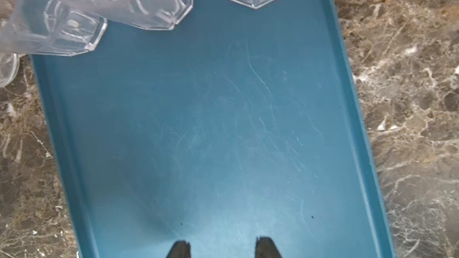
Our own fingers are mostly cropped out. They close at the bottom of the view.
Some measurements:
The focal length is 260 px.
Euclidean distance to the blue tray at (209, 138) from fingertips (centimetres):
14.1
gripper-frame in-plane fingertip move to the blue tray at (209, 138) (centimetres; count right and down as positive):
-1.3, 4.2
